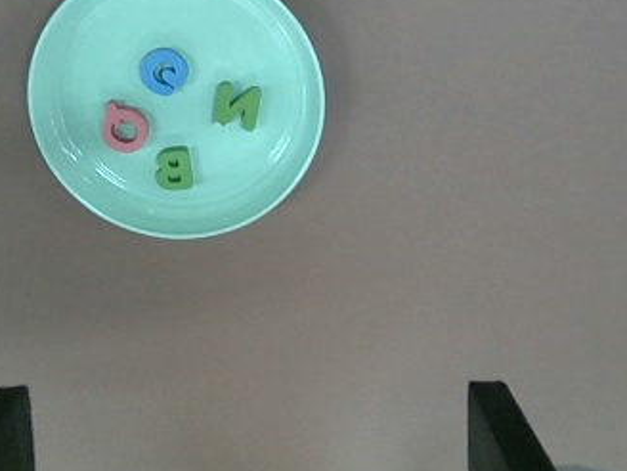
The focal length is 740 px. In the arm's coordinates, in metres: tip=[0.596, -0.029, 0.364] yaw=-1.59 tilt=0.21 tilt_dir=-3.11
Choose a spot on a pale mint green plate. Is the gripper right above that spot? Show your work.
Pale mint green plate: at (237, 37)
Spot straight below the gripper: (270, 43)
Error right in the image ≈ -0.022 m
Error up in the image ≈ 0.005 m
Image right, in the arm's axes = (cos(yaw), sin(yaw)) = (cos(-1.59), sin(-1.59)) = (-0.019, -1.000)
Image up, in the arm's axes = (-sin(yaw), cos(yaw)) = (1.000, -0.019)
Move = error right · image right + error up · image up = -0.022 · (-0.019, -1.000) + 0.005 · (1.000, -0.019) = (0.005, 0.022) m
Target = tip + move = (0.596, -0.029) + (0.005, 0.022) = (0.601, -0.007) m
Distance to move = √(0.005² + 0.022²) = 0.023 m
Lined up (within 0.02 m)? 0.023 ≥ 0.02, so no
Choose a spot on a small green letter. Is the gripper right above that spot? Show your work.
Small green letter: at (232, 106)
Spot straight below the gripper: (270, 43)
Error right in the image ≈ -0.028 m
Error up in the image ≈ -0.043 m
Image right, in the arm's axes = (cos(yaw), sin(yaw)) = (cos(-1.59), sin(-1.59)) = (-0.019, -1.000)
Image up, in the arm's axes = (-sin(yaw), cos(yaw)) = (1.000, -0.019)
Move = error right · image right + error up · image up = -0.028 · (-0.019, -1.000) + (-0.043) · (1.000, -0.019) = (-0.042, 0.029) m
Target = tip + move = (0.596, -0.029) + (-0.042, 0.029) = (0.554, 0.000) m
Distance to move = √((-0.042)² + 0.029²) = 0.051 m
Lined up (within 0.02 m)? 0.051 ≥ 0.02, so no
